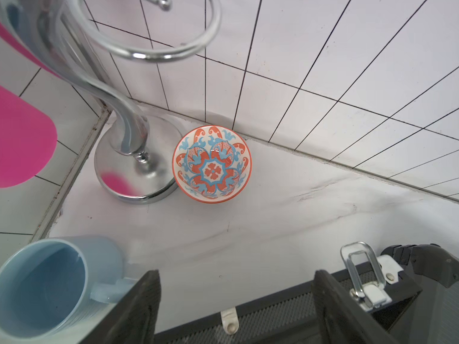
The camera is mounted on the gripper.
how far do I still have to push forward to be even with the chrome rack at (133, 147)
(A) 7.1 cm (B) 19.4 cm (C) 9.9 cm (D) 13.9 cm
B
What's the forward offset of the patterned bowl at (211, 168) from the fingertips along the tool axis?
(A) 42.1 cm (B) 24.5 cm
B
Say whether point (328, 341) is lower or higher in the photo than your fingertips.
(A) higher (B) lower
B
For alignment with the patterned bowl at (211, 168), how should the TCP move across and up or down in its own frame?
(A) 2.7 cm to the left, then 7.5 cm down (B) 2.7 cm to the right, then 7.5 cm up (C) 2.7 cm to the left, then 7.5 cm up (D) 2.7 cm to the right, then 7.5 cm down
A
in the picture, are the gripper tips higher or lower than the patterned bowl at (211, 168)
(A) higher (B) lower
B
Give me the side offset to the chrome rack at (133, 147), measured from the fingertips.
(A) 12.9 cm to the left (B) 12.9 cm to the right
A
